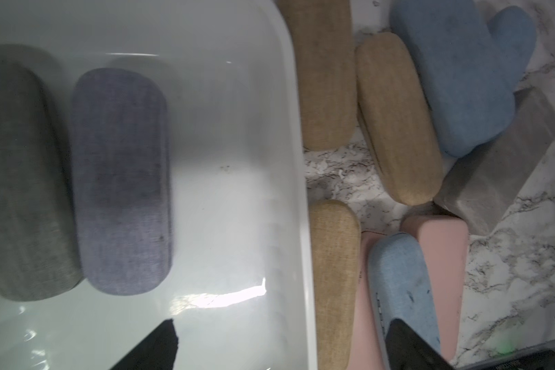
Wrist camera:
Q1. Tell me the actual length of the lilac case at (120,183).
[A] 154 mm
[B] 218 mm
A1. [A] 154 mm

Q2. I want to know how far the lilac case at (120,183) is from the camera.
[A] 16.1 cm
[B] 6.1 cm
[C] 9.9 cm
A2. [A] 16.1 cm

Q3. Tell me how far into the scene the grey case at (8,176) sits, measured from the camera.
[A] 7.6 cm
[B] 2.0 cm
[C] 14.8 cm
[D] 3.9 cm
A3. [C] 14.8 cm

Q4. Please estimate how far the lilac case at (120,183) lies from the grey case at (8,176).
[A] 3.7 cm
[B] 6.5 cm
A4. [B] 6.5 cm

